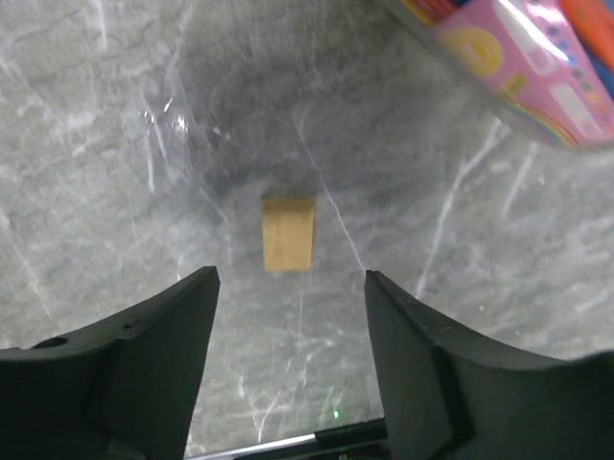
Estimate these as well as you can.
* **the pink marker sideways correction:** right 6.6 cm
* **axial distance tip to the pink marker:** 1.6 cm
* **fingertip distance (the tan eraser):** 2.1 cm
